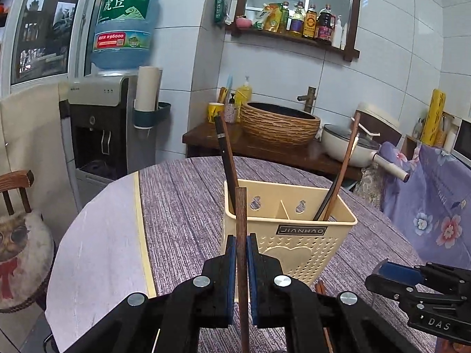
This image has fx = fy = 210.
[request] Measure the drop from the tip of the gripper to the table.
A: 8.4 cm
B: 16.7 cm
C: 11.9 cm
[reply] B
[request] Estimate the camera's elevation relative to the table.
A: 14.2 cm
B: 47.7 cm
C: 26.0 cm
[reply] C
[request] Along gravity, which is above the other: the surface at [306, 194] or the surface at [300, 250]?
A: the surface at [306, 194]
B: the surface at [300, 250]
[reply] A
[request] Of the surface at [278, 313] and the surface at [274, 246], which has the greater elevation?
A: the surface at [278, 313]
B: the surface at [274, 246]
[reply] A
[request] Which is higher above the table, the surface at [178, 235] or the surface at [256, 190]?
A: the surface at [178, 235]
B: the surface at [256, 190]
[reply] B
